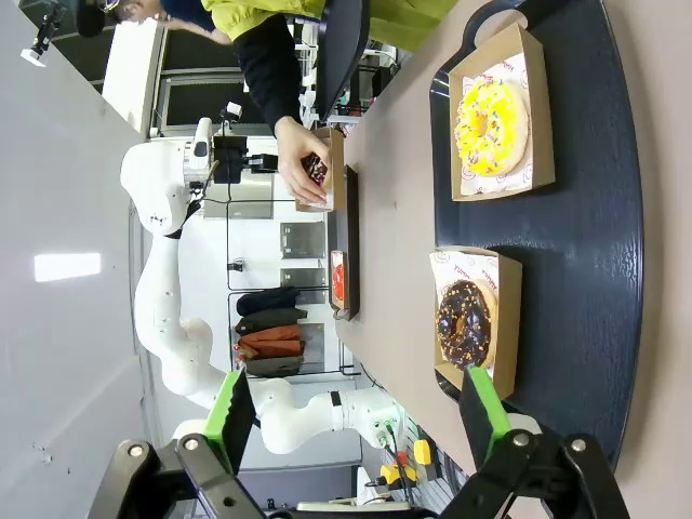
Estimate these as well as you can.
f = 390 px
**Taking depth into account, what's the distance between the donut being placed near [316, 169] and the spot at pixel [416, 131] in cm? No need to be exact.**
20

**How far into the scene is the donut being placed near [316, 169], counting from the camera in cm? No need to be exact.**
69

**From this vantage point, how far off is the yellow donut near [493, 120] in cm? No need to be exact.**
31

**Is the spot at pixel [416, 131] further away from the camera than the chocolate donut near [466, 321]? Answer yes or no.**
Yes.

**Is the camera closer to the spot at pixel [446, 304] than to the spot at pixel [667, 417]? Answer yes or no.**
No.

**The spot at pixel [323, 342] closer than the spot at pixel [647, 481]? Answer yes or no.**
No.

